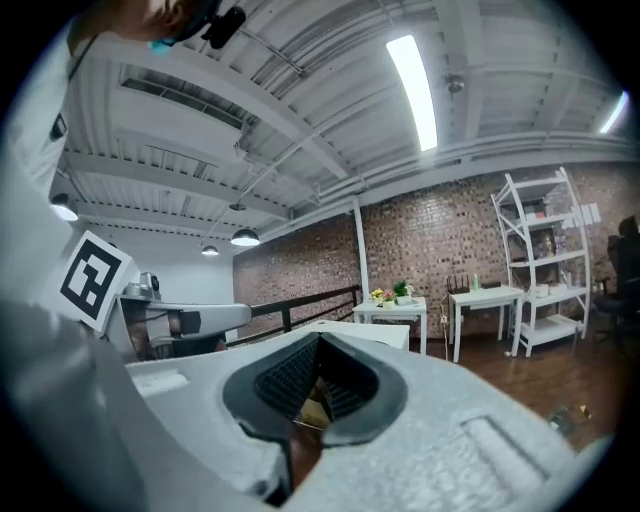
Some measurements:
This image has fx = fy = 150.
Operator: The spot at pixel x=285, y=127 or the spot at pixel x=257, y=272, which one's closer?
Robot: spot at pixel x=285, y=127
Operator: How far back from the lens is the white table at x=376, y=333 (meters)? Number only.
Robot: 0.91
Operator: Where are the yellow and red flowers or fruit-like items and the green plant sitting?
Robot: They are on top of a small white table by the brick wall.
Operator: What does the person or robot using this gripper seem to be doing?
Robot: Handling a gripper, exact task unclear
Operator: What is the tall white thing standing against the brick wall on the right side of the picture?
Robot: A white shelving unit
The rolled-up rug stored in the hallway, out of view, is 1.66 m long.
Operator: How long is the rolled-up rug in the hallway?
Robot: The rolled-up rug is 1.66 m long.
